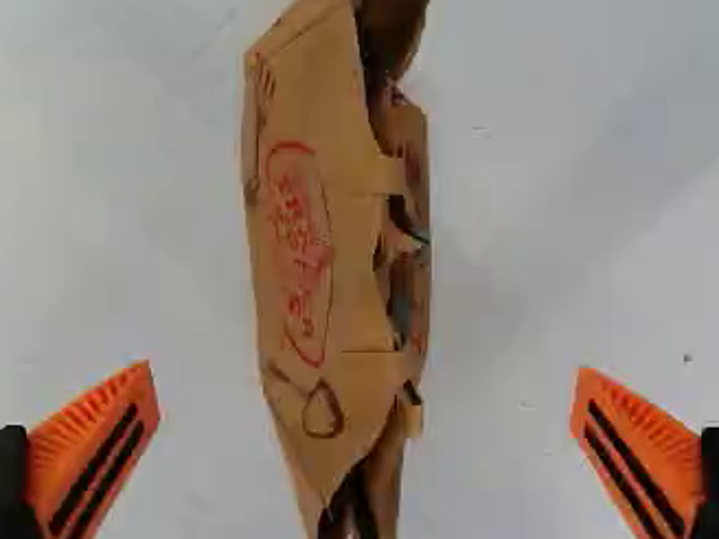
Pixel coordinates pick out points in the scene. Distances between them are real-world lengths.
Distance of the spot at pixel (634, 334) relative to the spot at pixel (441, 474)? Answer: 28.4 centimeters.
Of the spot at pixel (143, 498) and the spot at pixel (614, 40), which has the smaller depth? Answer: The spot at pixel (614, 40).
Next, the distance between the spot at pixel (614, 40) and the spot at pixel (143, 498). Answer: 75.8 centimeters.
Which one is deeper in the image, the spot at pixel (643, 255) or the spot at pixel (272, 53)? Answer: The spot at pixel (643, 255).
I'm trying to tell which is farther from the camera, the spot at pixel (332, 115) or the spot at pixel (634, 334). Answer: The spot at pixel (634, 334).
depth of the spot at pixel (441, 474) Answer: 64.2 centimeters.
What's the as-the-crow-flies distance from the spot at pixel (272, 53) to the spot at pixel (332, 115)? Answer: 10.0 centimeters.
